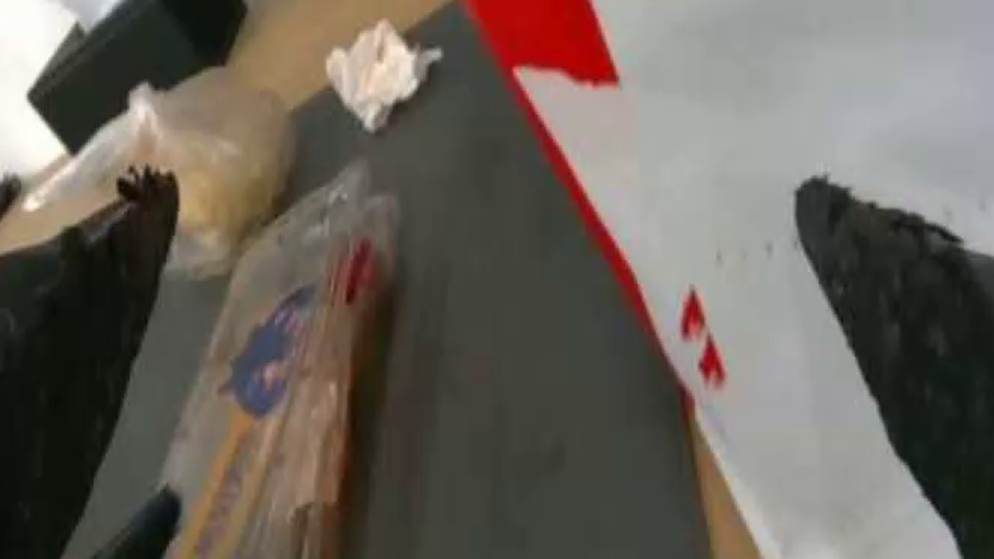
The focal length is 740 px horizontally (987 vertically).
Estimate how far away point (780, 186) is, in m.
0.139
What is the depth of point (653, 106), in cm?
14.2
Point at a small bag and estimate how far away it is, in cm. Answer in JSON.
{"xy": [210, 162], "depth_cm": 45.4}
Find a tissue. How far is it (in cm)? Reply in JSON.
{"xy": [378, 71], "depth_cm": 48.8}
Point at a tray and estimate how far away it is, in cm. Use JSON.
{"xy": [541, 441], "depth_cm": 27.4}
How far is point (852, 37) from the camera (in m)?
0.120
